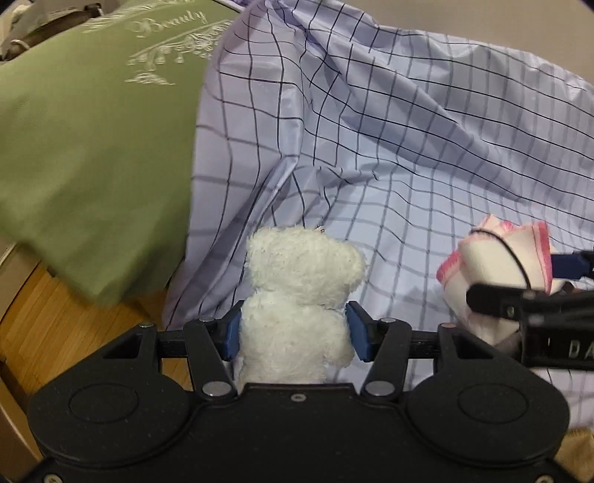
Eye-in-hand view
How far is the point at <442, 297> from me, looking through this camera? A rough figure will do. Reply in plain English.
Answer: The point at <442, 297> sits 26 cm from the camera.
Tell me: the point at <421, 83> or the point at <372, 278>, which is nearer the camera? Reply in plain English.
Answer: For the point at <421, 83> versus the point at <372, 278>, closer to the camera is the point at <372, 278>.
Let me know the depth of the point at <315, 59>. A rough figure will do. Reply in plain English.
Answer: The depth of the point at <315, 59> is 34 cm.
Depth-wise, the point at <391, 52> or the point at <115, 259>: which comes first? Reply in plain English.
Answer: Of the point at <391, 52> and the point at <115, 259>, the lower depth value goes to the point at <115, 259>.
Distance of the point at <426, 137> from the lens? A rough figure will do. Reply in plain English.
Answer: Along the camera's viewing axis, the point at <426, 137> is 37 cm out.
